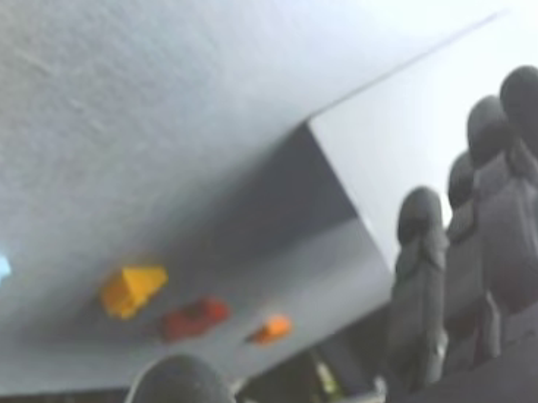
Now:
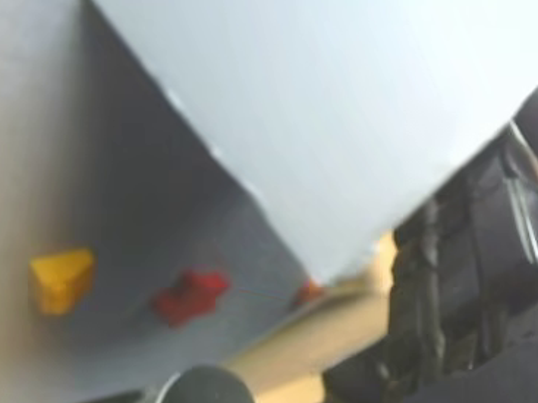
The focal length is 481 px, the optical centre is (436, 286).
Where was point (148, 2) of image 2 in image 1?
[361, 155]
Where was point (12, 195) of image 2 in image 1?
[157, 224]
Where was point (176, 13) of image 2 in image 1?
[381, 172]
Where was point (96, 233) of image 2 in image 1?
[179, 259]
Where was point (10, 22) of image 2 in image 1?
[254, 129]
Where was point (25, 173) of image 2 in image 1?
[179, 212]
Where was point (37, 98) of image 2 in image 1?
[228, 171]
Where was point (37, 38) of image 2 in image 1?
[259, 140]
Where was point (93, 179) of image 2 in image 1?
[211, 224]
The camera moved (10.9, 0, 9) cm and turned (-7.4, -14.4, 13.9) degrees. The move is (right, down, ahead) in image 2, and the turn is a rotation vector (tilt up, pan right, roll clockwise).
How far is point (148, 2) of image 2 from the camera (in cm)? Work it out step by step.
In image 1: (361, 155)
Lens distortion: small
Without the rotation = (361, 155) rotated by (7.4, 14.4, -13.9) degrees = (443, 97)
Shift in x = 443 - 148 = 295 px
Pixels from centre = 443 - 436 = 7 px
Depth = (focal length × move right - pixels from centre × move ahead) / shift = (481 × 10.9 - 7 × 9) / 295 = (5242.9 - 63) / 295 = 5179.9 / 295 = 17.6 cm
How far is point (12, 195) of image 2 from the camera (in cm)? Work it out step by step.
In image 1: (157, 224)
Lens distortion: small
Without the rotation = (157, 224) rotated by (7.4, 14.4, -13.9) degrees = (284, 219)
Shift in x = 284 - 12 = 272 px
Pixels from centre = 284 - 436 = -152 px
Depth = (focal length × move right - pixels from centre × move ahead) / shift = (481 × 10.9 - (-152) × 9) / 272 = (5242.9 - (-1368)) / 272 = 6610.9 / 272 = 24.3 cm
